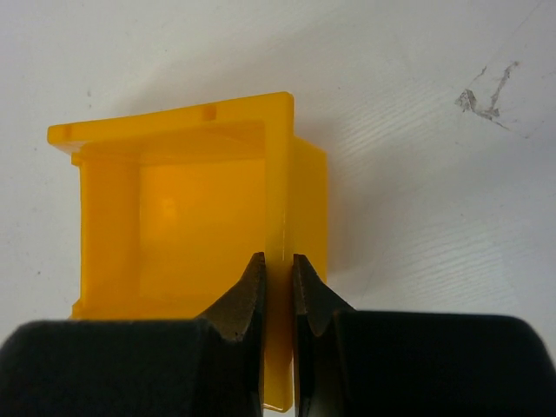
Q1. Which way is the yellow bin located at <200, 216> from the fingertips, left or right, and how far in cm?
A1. left 5.4 cm

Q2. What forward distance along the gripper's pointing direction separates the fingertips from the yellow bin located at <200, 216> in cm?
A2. 6.0 cm

